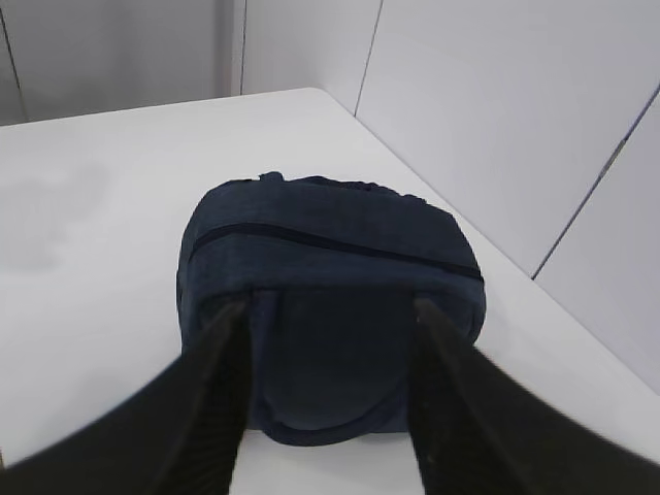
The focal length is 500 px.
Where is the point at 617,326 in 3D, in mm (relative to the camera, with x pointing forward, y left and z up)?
(564, -315, -109)

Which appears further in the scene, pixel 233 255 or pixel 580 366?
pixel 580 366

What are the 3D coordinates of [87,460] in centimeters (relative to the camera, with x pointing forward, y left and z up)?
(6.2, 3.0, -2.8)

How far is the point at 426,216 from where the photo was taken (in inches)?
15.91

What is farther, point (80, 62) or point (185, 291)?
point (80, 62)

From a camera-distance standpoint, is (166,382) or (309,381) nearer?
(166,382)

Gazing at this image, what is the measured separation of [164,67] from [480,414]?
4.232 feet

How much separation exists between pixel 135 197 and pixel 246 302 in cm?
38.2

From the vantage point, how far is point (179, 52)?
1.214 meters

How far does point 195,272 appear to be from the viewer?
0.350 m

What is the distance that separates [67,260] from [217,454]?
53.2 cm

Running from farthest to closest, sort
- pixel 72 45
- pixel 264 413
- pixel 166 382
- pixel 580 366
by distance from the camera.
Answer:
pixel 72 45
pixel 580 366
pixel 264 413
pixel 166 382

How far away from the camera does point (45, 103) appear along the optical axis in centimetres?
114.7

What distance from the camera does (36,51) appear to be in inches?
41.84

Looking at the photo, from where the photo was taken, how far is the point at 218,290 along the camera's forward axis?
0.326 m

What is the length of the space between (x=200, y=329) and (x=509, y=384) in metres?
0.296

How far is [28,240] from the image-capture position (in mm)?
560

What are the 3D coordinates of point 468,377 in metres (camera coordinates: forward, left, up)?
(0.084, -0.023, -0.025)

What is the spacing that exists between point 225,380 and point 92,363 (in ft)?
1.416

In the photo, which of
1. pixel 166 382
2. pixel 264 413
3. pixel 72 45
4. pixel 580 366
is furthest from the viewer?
pixel 72 45

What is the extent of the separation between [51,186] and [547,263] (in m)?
0.619

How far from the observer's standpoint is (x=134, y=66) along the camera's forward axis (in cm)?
118.4

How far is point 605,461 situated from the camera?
0.061 m
